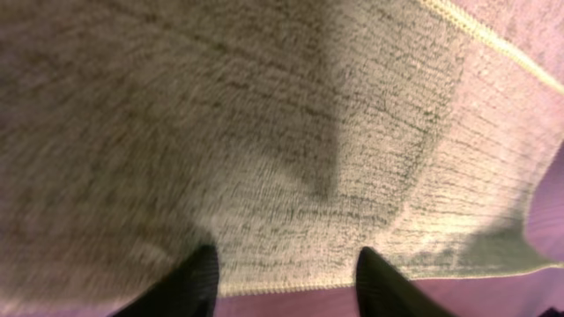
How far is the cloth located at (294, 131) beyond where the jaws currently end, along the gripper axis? 2.0 cm.
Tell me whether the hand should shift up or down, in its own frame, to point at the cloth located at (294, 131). Up.
